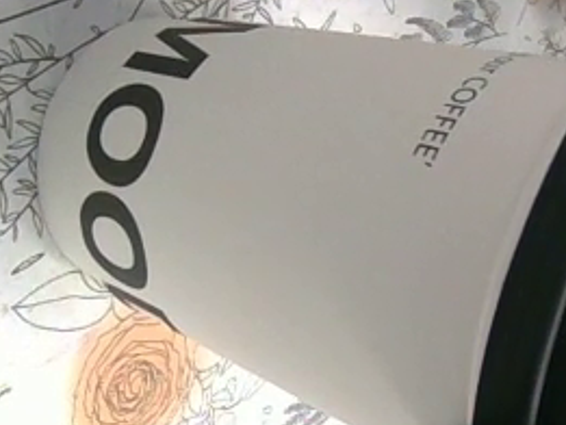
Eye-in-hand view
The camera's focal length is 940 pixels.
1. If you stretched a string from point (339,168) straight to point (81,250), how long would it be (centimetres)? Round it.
7 cm.
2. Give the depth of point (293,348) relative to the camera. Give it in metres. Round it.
0.17 m.
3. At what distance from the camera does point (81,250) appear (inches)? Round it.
8 in.
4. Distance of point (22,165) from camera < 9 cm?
No.
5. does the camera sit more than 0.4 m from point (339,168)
No.
